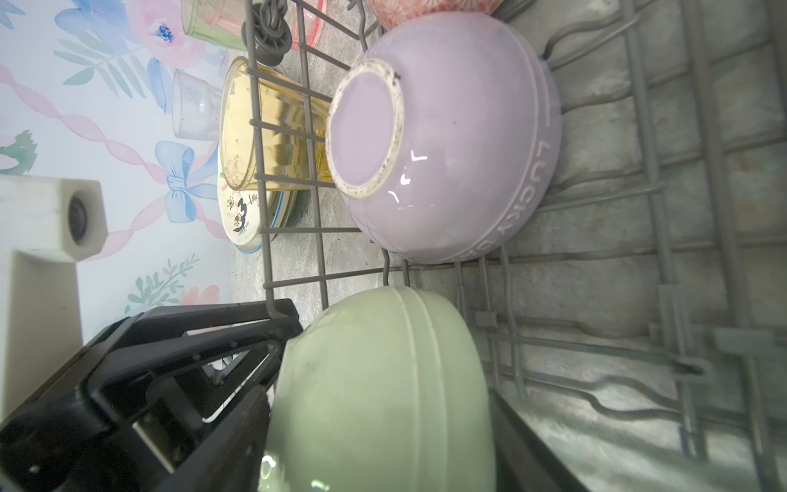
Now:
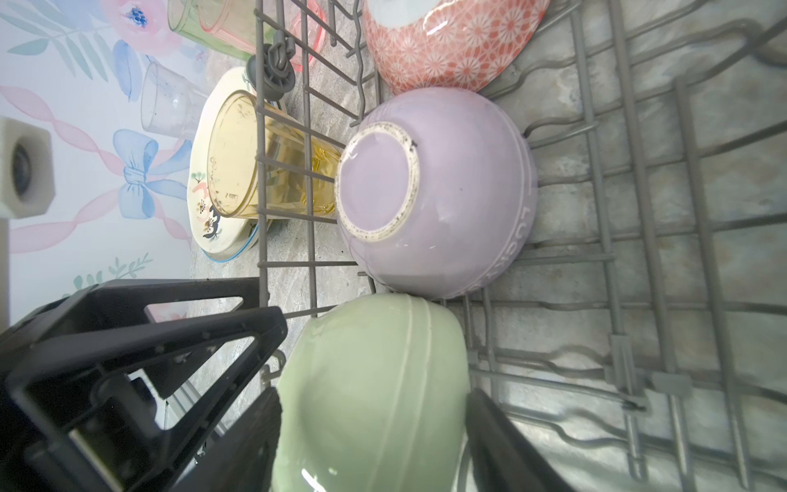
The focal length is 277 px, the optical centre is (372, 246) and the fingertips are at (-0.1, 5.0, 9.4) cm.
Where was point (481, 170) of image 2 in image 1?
[480, 97]
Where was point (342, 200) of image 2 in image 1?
[332, 156]
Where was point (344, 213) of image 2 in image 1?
[335, 170]
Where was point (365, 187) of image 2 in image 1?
[353, 137]
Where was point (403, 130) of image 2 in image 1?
[386, 63]
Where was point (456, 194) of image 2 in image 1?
[449, 130]
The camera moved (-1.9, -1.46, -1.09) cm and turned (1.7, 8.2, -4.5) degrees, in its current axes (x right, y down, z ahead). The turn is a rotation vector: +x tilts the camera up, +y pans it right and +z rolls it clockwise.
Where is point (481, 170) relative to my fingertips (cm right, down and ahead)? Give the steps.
Same point in image 1: (480, 97)
Lens distortion: small
Corrected for the turn = (480, 97) rotated by (-1.7, -8.2, 4.5) degrees = (445, 121)
Disparity in y = 121 - 170 = -49 px
Pixels from centre = 121 - 246 = -125 px
Depth = (focal length × move down - pixels from centre × move ahead) / disparity = (277 × (-1.46) - (-125) × (-1.09)) / (-49) = (-404.42 - 136.25) / (-49) = -540.67 / (-49) = 11.0 cm
Right of the camera ≈ 4.4 cm
Down from the camera ≈ -2.8 cm
Offset = (right, down, depth) - fingertips = (4.4, -2.8, 11.0) - (-0.1, 5.0, 9.4) = (4.5, -7.8, 1.6) cm
Would the fingertips close on that exact spot? no
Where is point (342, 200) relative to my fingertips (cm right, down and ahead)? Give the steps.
Same point in image 1: (332, 156)
Lens distortion: small
Corrected for the turn = (332, 156) rotated by (-1.7, -8.2, 4.5) degrees = (298, 158)
Disparity in x = 298 - 342 = -44 px
Pixels from centre = 298 - 372 = -74 px
Depth = (focal length × move right - pixels from centre × move ahead) / disparity = (277 × (-1.9) - (-74) × (-1.09)) / (-44) = (-526.3 - 80.66) / (-44) = -606.96 / (-44) = 13.8 cm
Right of the camera ≈ -1.5 cm
Down from the camera ≈ -2.1 cm
Offset = (right, down, depth) - fingertips = (-1.5, -2.1, 13.8) - (-0.1, 5.0, 9.4) = (-1.4, -7.1, 4.4) cm
Would the fingertips close on that exact spot? no
